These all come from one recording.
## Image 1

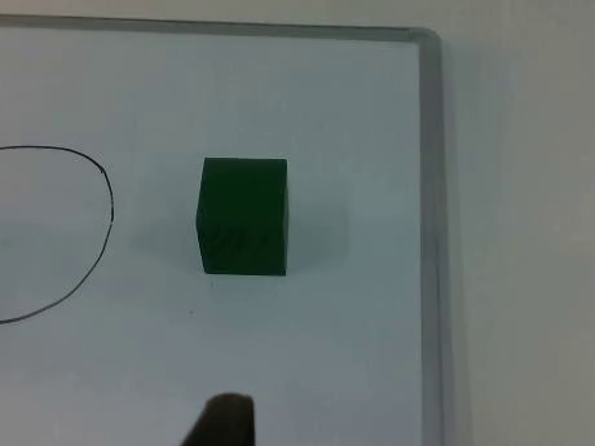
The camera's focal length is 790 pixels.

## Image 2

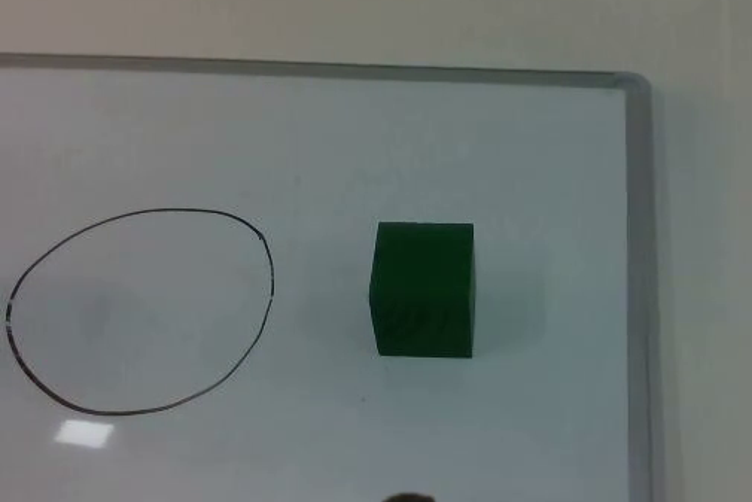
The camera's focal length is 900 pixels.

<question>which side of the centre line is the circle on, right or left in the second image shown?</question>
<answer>left</answer>
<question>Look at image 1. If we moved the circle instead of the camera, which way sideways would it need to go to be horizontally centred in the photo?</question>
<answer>right</answer>
